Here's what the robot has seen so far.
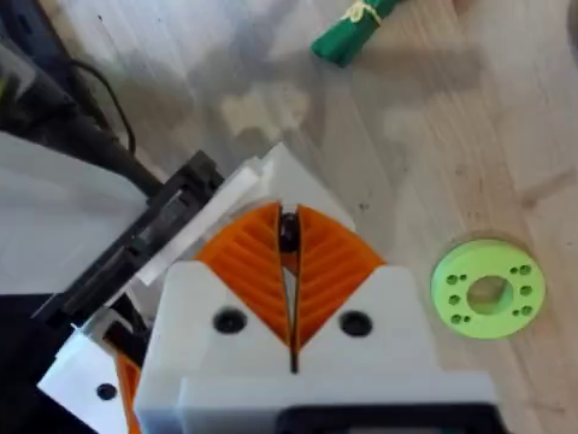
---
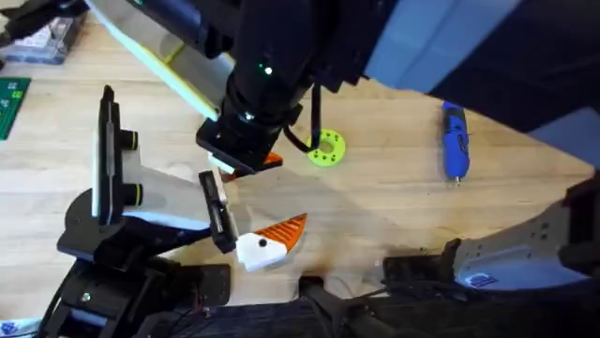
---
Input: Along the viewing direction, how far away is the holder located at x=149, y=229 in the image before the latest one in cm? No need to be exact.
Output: Approx. 19 cm.
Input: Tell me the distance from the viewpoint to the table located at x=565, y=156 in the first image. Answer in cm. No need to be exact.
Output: Approx. 36 cm.
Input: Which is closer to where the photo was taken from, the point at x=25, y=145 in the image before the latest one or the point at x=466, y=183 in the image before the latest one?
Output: The point at x=25, y=145 in the image before the latest one.
